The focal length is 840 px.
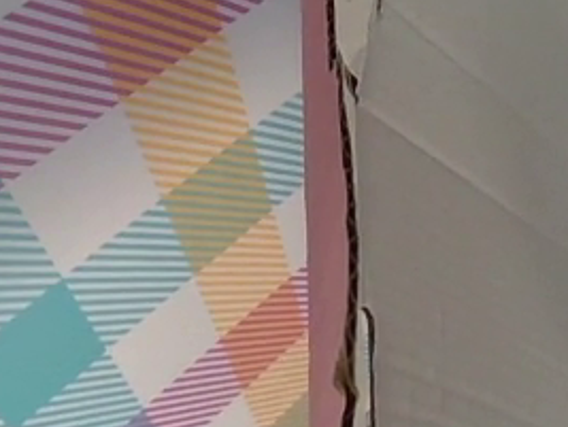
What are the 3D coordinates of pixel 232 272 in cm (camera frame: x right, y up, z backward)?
(-4.2, -5.0, -68.8)

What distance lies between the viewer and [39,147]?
50.0 centimetres

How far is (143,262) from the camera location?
0.606 meters

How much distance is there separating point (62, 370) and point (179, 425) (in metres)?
0.168

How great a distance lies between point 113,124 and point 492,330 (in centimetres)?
39.8

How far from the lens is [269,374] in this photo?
2.623 feet

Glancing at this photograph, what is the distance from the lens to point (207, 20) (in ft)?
1.797

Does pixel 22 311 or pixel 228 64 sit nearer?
pixel 22 311

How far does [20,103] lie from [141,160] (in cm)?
10.2

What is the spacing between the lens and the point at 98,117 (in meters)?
0.521

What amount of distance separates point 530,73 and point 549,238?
0.136 feet

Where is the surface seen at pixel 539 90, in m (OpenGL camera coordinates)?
(0.063, 0.030, -0.207)

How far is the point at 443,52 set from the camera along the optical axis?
18.7 centimetres

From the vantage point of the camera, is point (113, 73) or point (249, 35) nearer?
point (113, 73)

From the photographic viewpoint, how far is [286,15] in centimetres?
59.6

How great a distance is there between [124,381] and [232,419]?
6.87 inches

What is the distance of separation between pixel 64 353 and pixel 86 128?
0.557ft

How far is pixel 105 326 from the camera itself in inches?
23.83

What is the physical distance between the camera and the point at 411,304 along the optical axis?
0.519ft

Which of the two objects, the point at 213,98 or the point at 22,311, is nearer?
the point at 22,311

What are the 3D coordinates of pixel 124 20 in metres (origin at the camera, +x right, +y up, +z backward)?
(-0.093, 0.112, -0.504)
